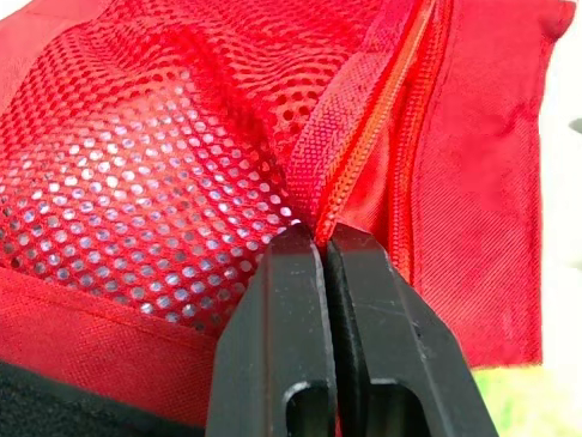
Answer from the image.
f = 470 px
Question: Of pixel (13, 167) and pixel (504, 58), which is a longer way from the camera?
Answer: pixel (504, 58)

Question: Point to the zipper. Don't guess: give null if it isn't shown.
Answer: (368, 132)

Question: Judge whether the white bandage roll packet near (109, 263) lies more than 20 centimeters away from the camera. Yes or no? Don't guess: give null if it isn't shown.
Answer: null

